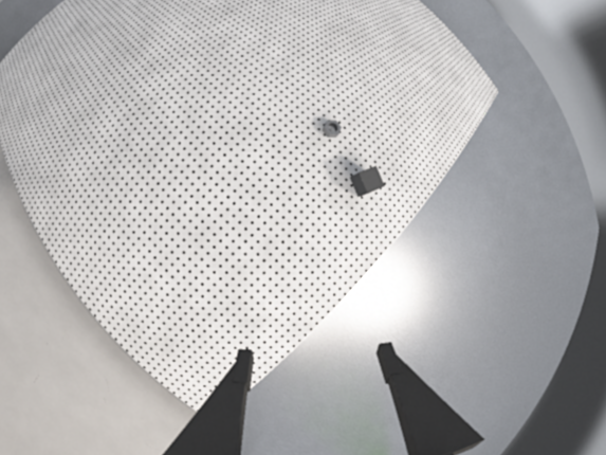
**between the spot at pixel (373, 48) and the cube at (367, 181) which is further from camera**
the spot at pixel (373, 48)

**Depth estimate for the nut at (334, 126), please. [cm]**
approximately 39.2 centimetres

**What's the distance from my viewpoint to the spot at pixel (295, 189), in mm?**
approximately 379 millimetres

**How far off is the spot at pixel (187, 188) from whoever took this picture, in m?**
approximately 0.342 metres

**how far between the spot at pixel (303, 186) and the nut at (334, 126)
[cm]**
approximately 11.5 centimetres

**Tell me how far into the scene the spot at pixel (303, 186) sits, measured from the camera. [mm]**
approximately 381 millimetres

